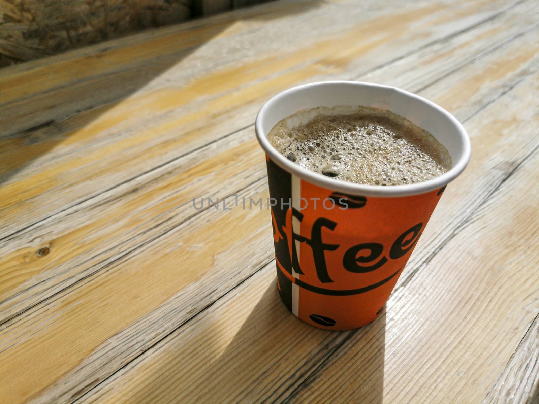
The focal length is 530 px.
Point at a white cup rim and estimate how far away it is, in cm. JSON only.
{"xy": [363, 187], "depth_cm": 18.2}
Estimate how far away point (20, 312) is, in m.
0.258
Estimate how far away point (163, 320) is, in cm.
25.3
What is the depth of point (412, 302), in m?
0.263
